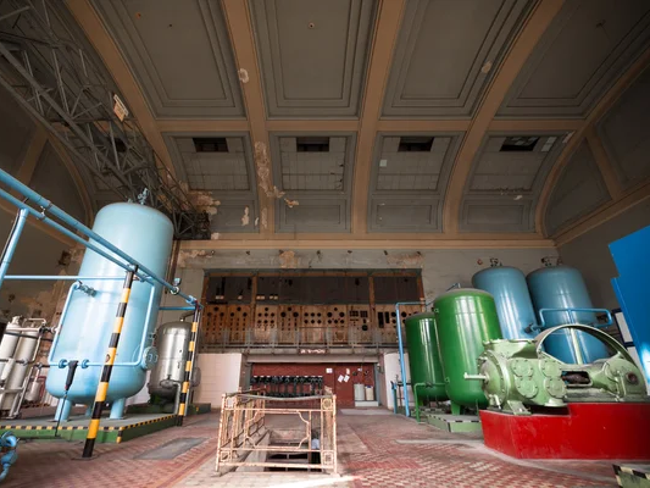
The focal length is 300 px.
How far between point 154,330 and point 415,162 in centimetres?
940

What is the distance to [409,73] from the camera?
8.52m

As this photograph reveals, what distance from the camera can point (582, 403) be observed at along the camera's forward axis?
11.1 feet

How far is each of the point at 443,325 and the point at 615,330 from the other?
265 inches

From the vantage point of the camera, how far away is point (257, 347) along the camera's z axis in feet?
31.5

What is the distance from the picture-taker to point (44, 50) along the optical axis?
6288 millimetres

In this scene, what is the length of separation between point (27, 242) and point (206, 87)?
7.04m

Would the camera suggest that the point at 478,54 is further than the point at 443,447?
Yes

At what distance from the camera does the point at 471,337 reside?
5288 millimetres

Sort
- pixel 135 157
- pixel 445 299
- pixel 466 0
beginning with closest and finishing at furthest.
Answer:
pixel 445 299 < pixel 466 0 < pixel 135 157

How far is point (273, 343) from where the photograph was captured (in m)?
9.62

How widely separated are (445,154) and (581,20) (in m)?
4.31

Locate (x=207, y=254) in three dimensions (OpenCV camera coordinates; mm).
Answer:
(-4452, 388, 11255)

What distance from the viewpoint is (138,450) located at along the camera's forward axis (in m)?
3.31

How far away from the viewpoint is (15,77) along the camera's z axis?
23.7ft

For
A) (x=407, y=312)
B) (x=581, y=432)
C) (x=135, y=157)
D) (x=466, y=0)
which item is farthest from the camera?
(x=407, y=312)

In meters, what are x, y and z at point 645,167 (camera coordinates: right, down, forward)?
(8.28, -1.98, 8.19)

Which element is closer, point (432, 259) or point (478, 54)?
point (478, 54)

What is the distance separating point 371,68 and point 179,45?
497 centimetres

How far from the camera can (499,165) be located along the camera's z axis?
10.8 meters

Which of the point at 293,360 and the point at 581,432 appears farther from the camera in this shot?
the point at 293,360

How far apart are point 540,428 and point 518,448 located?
313 mm

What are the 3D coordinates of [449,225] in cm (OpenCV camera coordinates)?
(468, -72, 1170)
